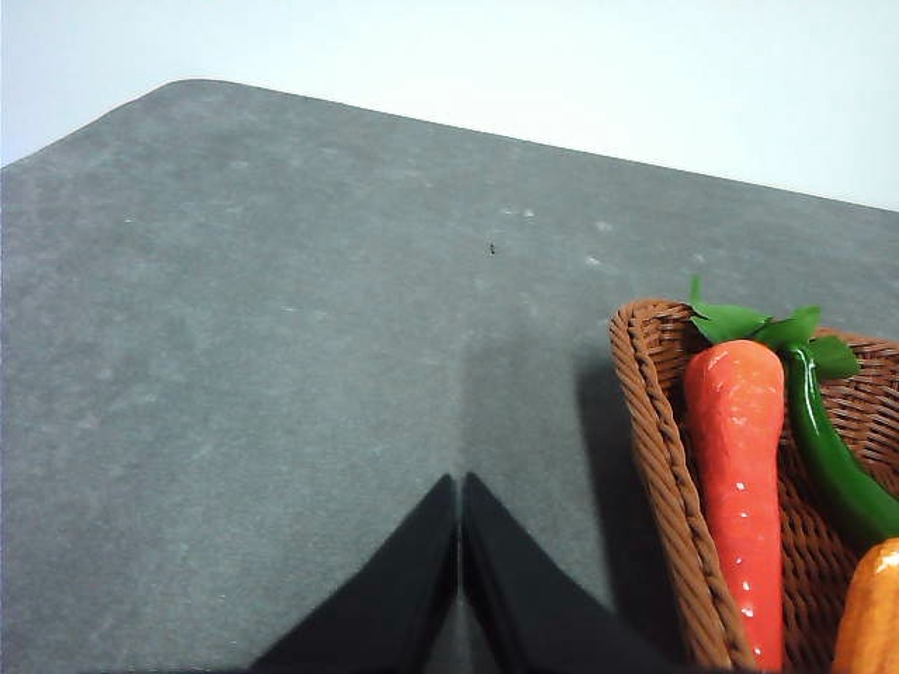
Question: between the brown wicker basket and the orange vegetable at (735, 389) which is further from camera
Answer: The brown wicker basket

